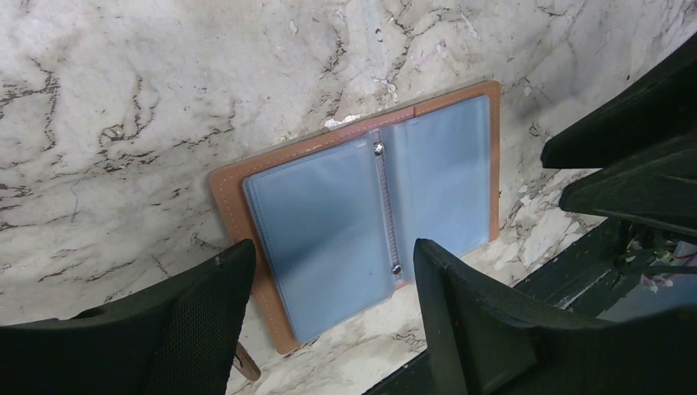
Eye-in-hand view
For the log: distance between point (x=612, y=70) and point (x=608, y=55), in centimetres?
roughly 1.4 cm
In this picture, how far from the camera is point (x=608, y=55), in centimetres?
Its depth is about 24.8 cm.
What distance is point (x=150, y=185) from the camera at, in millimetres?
Close to 134 mm.
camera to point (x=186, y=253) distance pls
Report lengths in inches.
It's 5.8 in away.
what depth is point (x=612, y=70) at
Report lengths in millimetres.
It's 256 mm away.
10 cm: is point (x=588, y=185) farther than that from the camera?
yes
